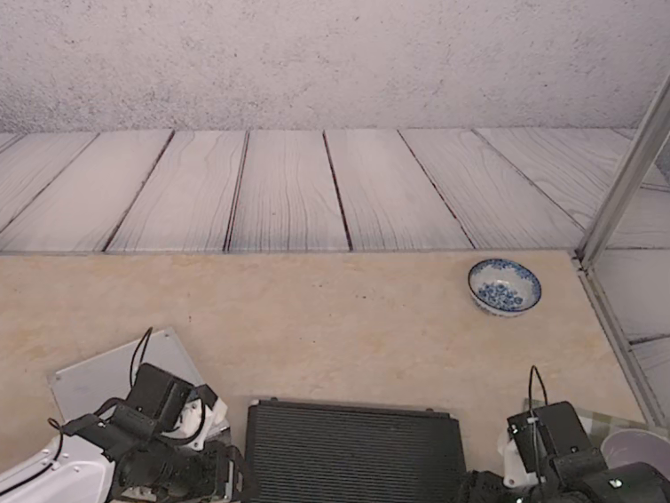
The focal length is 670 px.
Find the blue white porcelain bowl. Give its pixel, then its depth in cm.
(507, 289), 115.7 cm
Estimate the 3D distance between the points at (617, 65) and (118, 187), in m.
0.80
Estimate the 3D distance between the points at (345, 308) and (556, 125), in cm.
44.5
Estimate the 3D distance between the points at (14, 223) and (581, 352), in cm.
100.3
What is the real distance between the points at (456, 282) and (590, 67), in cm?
39.0
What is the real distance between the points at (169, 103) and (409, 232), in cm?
50.0
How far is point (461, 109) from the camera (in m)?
1.05
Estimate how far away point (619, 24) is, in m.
0.94
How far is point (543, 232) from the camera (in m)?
1.24
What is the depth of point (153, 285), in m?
1.19
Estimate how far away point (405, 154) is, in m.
1.11
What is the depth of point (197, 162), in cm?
112.2
